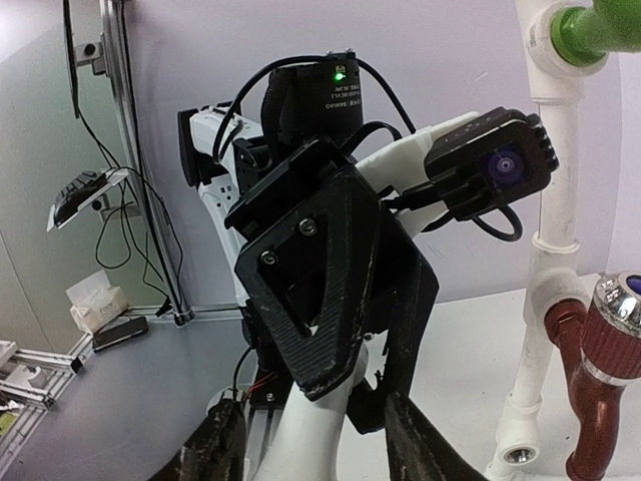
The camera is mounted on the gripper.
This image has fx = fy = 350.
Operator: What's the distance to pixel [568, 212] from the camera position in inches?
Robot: 6.5
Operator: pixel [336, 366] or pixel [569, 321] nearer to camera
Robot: pixel [336, 366]
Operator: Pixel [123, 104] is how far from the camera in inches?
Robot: 22.4
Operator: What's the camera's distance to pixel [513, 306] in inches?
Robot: 24.6
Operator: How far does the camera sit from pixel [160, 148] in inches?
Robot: 24.8
